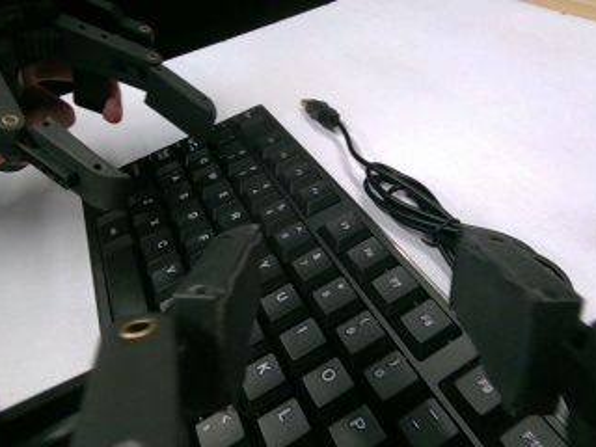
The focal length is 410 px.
Camera distance of the spot at column 231, row 170, in cm? Round it. Number only.
23

Estimate the distance that separates the spot at column 397, row 110 and the spot at column 21, row 257. I need it in cm. Round it. Number only.
25

Would the spot at column 397, row 110 be farther from the viewpoint than the spot at column 110, row 310? Write 1 for yes and 0 for no.
1

Is the distance from the camera to the spot at column 21, row 257 greater than the distance to the spot at column 587, row 393? Write 1 for yes and 0 for no.
1

what is distance of the spot at column 261, row 207 to the camera
I need it in cm. Round it. Number only.
21

depth of the spot at column 509, row 155
I need it in cm. Round it. Number only.
23

